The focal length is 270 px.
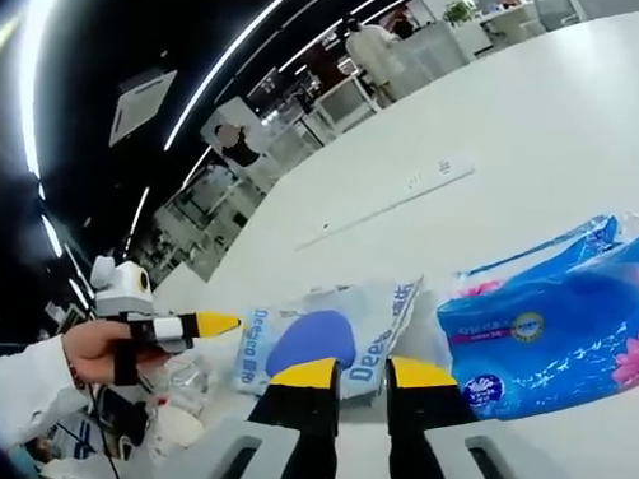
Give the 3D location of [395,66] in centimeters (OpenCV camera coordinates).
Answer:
(37.8, -94.2, 120.0)

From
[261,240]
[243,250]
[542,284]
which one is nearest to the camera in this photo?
[542,284]

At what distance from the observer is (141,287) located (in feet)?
0.901

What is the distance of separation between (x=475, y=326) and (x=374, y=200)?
269mm

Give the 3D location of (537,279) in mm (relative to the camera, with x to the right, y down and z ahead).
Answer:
(105, 20, 98)

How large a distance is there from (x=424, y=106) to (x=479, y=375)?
0.596 meters

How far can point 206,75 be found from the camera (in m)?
3.597

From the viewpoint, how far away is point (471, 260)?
18.1cm

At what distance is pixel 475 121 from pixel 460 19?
321.4 cm

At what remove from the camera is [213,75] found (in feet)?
12.115

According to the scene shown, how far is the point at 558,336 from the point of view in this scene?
89 millimetres

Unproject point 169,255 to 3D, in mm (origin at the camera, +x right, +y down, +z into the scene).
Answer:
(-2916, 303, 4628)

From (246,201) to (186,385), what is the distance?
421.3cm

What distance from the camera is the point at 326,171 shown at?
673mm

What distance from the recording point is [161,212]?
465.5 centimetres

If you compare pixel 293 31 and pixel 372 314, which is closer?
pixel 372 314

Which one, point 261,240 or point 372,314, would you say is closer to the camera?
point 372,314

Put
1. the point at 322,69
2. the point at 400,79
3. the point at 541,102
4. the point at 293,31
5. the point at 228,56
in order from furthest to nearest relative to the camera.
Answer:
the point at 293,31, the point at 228,56, the point at 322,69, the point at 400,79, the point at 541,102

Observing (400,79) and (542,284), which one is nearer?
(542,284)

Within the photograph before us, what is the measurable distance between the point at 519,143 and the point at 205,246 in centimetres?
489.4

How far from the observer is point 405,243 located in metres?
0.254

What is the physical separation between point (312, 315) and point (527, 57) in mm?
674

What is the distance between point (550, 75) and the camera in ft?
0.830
